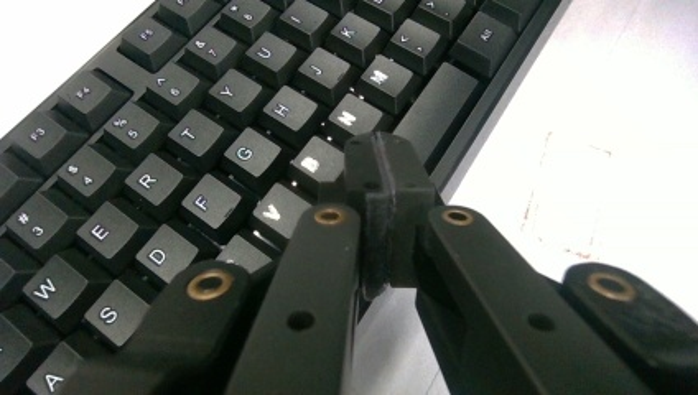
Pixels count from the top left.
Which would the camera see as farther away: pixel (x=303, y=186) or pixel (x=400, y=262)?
pixel (x=303, y=186)
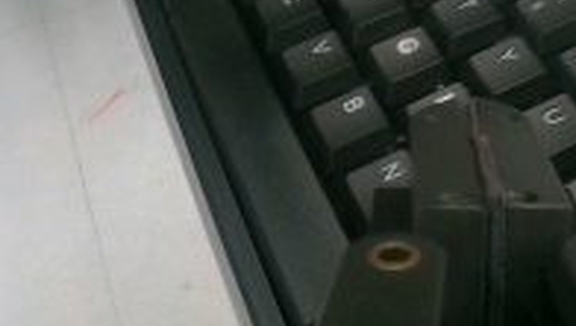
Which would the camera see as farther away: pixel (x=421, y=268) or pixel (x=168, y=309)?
pixel (x=168, y=309)
